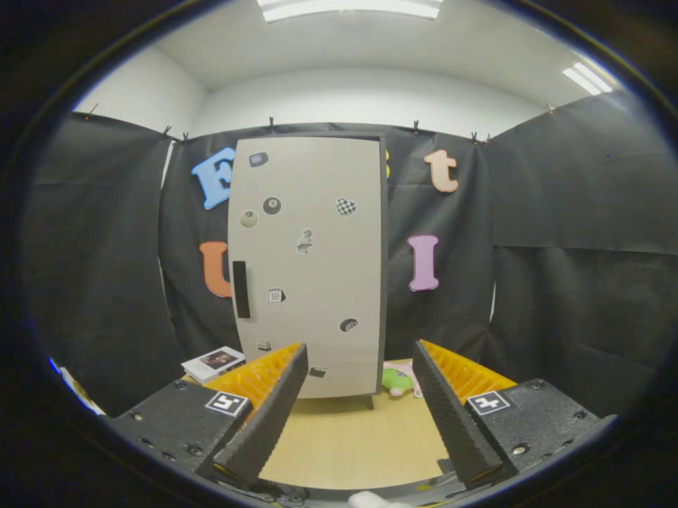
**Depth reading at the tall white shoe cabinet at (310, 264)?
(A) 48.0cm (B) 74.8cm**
(A) 48.0cm

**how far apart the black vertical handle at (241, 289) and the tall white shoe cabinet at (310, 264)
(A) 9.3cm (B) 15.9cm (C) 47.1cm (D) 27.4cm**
(B) 15.9cm

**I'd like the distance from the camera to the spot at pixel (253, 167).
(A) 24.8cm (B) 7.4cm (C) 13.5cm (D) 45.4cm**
(D) 45.4cm

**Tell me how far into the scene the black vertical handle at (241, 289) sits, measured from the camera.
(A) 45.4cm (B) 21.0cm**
(A) 45.4cm

